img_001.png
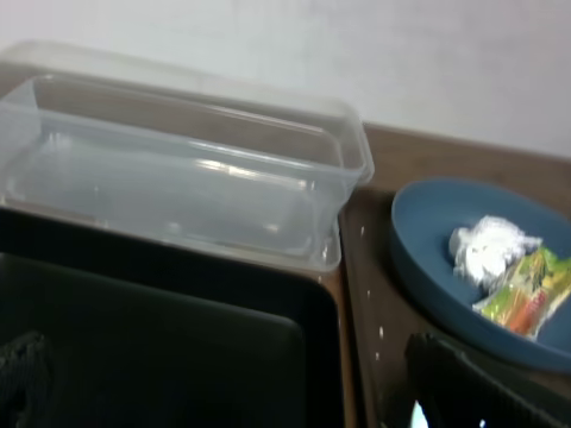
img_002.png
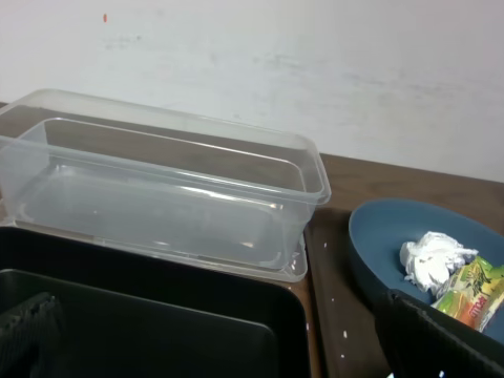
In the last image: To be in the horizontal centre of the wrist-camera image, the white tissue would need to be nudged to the left.
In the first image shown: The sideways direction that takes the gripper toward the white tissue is right.
